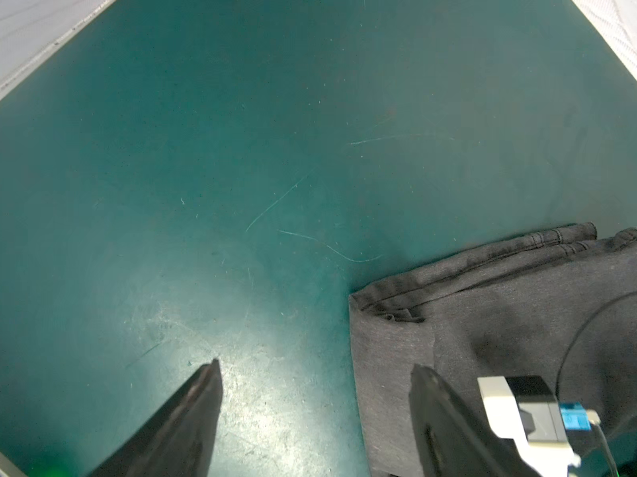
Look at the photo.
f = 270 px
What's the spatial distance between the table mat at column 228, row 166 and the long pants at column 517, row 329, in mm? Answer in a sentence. The long pants at column 517, row 329 lies at a distance from the table mat at column 228, row 166 of about 339 millimetres.
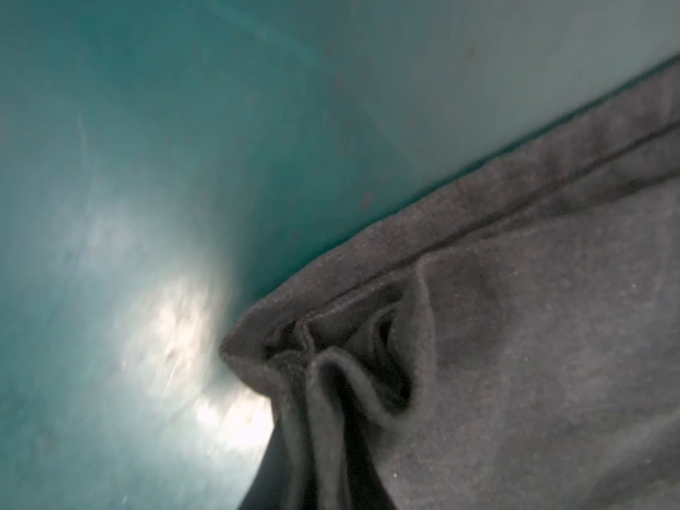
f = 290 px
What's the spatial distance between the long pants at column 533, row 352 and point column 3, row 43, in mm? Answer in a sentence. Point column 3, row 43 lies at a distance from the long pants at column 533, row 352 of about 181 millimetres.
